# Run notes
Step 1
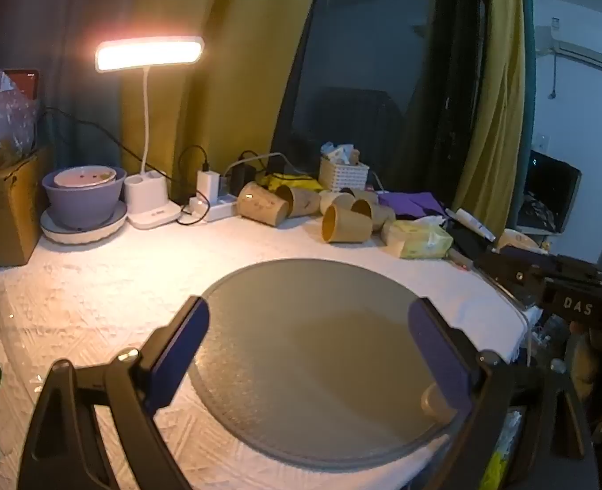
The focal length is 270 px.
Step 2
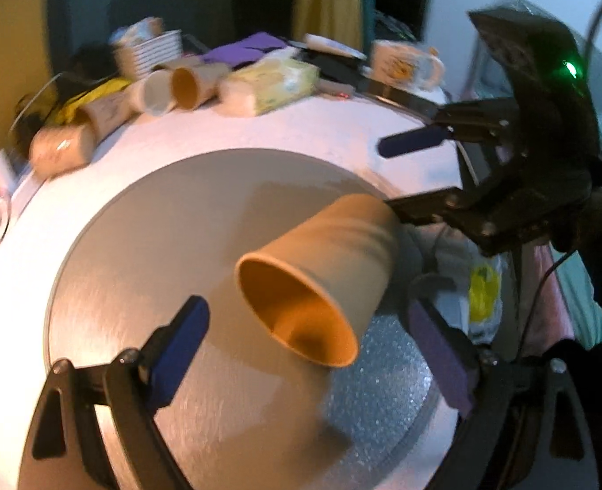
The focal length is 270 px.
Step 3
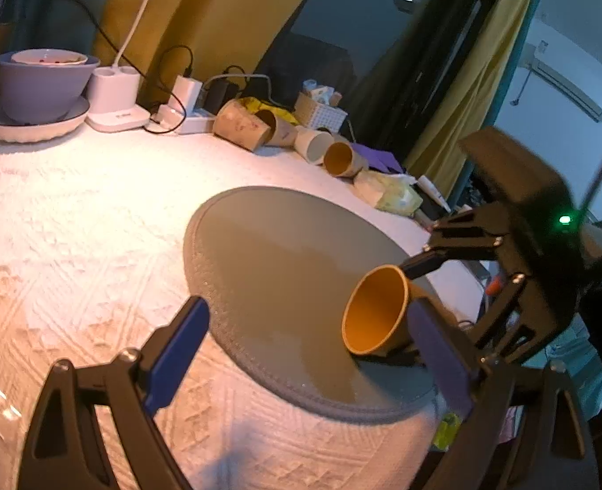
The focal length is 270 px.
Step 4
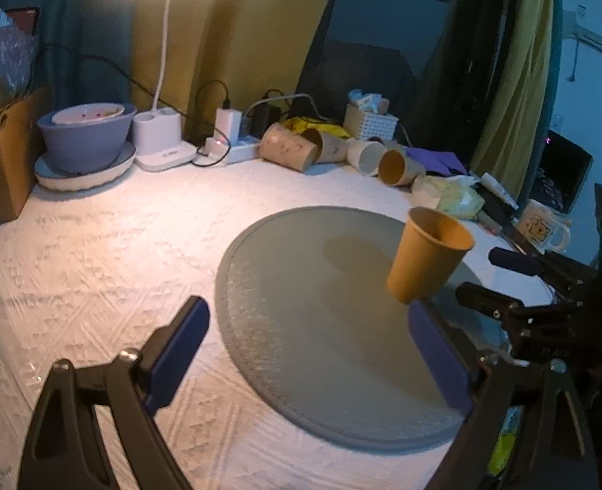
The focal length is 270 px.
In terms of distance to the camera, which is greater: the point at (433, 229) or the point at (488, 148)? The point at (488, 148).
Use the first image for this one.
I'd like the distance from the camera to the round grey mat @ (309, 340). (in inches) Approx. 10.9 in.
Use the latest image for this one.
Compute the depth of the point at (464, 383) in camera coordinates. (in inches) Approx. 2.5 in.
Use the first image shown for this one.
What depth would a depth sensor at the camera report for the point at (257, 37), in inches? Approx. 16.4 in.
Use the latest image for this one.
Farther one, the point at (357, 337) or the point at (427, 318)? The point at (357, 337).
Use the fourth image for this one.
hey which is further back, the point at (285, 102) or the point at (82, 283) The point at (285, 102).
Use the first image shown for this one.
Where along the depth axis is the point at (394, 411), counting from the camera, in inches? Approx. 8.0 in.
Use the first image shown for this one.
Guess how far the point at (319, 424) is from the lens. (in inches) Approx. 7.4 in.
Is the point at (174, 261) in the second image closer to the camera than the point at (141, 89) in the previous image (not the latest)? Yes.
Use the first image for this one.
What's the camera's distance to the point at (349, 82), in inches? Approx. 28.5 in.
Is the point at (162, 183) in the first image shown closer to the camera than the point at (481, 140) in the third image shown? No.
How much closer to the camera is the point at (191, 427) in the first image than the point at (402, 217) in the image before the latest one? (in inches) 14.6 in.
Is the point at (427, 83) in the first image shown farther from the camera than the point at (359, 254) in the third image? Yes.
